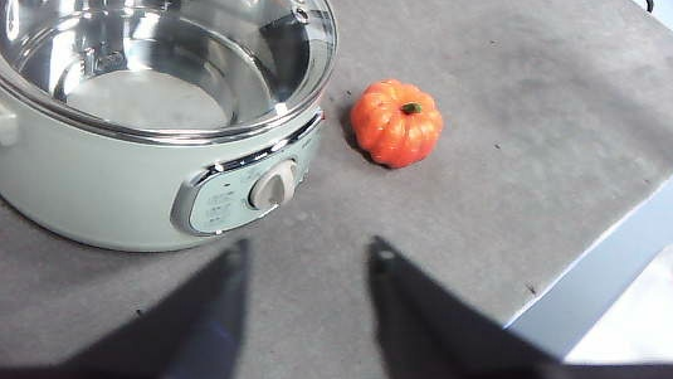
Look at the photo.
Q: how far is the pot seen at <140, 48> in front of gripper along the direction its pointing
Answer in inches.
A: around 14.1 inches
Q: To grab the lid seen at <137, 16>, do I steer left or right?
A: left
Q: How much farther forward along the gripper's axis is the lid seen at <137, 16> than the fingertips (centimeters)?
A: around 34.4 centimeters
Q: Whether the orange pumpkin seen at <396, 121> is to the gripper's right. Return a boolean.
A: true
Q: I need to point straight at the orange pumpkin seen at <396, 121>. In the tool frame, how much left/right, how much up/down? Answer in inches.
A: right 3.0 inches, down 3.5 inches
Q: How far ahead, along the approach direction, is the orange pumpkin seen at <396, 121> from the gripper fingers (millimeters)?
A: around 365 millimeters
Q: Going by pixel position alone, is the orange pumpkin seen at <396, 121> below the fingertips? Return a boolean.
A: false
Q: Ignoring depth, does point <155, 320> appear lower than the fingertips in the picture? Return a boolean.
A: true
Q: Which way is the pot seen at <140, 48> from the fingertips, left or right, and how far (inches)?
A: left 5.6 inches
